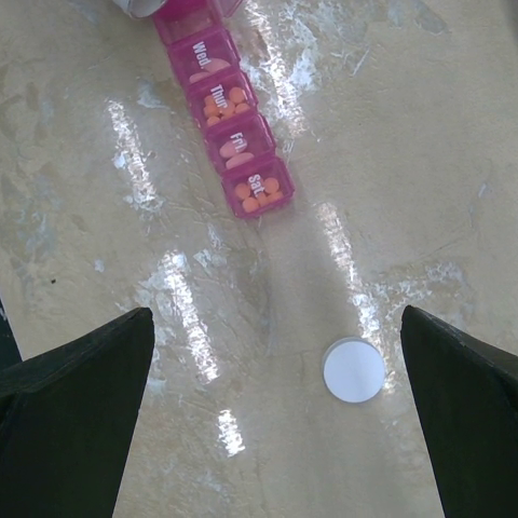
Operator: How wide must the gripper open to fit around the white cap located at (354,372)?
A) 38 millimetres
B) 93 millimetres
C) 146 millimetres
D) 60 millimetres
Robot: A) 38 millimetres
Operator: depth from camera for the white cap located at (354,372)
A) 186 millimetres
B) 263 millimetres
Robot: B) 263 millimetres
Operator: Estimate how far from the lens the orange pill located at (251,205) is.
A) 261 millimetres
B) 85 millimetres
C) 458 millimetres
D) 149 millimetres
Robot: A) 261 millimetres
